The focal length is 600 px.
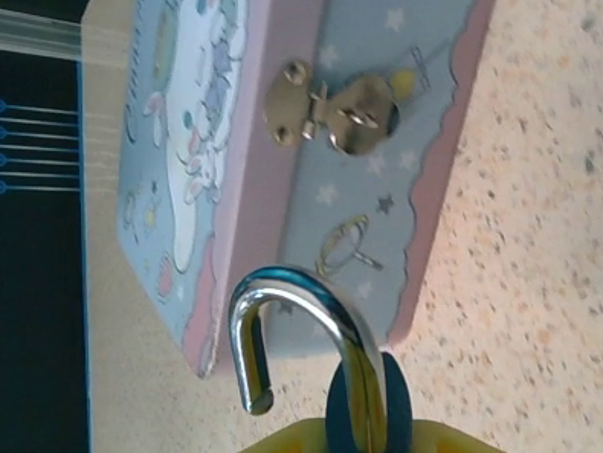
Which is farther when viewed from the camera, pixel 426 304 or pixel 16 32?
pixel 16 32

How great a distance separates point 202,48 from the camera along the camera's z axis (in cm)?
18.2

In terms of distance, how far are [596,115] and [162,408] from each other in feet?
1.37

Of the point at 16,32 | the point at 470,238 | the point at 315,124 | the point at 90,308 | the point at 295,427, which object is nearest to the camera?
the point at 295,427

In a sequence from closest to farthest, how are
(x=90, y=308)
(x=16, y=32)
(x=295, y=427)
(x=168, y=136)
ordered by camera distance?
(x=295, y=427)
(x=168, y=136)
(x=90, y=308)
(x=16, y=32)

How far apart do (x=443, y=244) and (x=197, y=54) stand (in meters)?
0.10

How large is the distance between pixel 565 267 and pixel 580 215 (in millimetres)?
15

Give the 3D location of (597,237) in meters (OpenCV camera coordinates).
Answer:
(0.076, 0.003, 0.145)

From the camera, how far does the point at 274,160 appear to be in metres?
0.16

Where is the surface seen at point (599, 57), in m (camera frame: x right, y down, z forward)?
(0.076, -0.044, 0.146)

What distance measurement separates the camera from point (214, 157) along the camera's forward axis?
17.3 centimetres

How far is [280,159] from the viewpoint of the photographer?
160 millimetres

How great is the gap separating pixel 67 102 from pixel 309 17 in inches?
31.66

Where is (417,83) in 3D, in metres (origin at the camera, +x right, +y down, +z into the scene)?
(0.034, -0.042, 0.173)

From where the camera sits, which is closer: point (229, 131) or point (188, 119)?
point (229, 131)

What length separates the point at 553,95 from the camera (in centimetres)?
15.8

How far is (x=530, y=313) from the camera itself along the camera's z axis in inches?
6.45

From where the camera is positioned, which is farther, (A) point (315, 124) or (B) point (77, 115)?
(B) point (77, 115)

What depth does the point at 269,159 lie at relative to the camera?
0.16m

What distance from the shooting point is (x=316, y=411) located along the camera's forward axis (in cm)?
26.9

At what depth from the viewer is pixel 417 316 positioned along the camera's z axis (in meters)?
0.21

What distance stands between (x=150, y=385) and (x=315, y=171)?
39.8cm

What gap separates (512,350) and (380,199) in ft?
0.20
